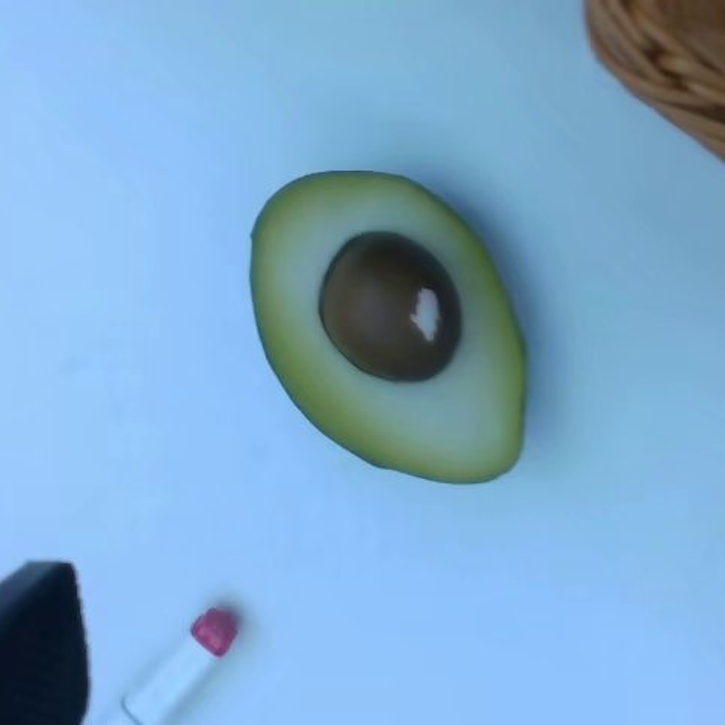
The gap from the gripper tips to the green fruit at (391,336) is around 125 mm.
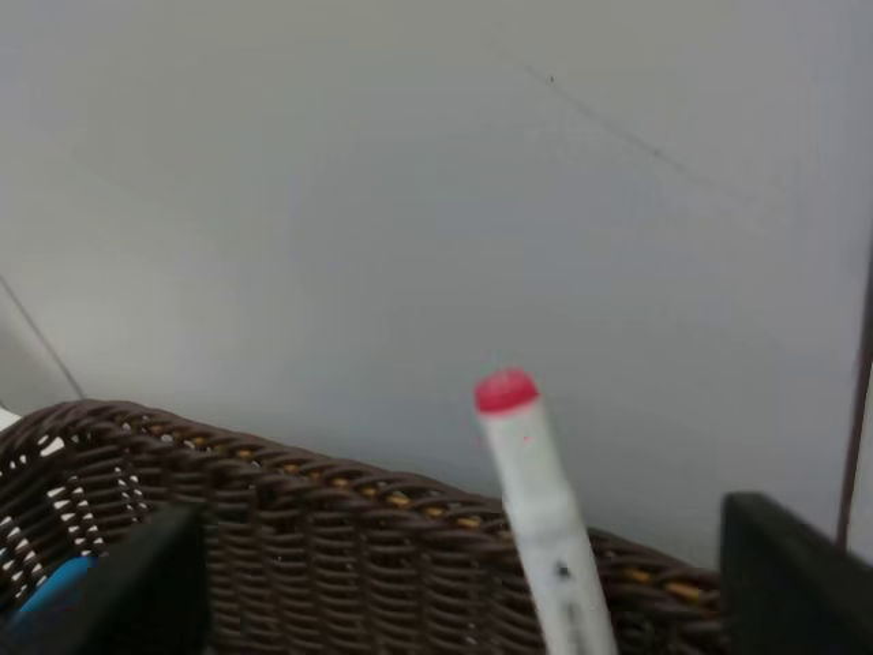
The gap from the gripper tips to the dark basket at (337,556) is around 214 mm.
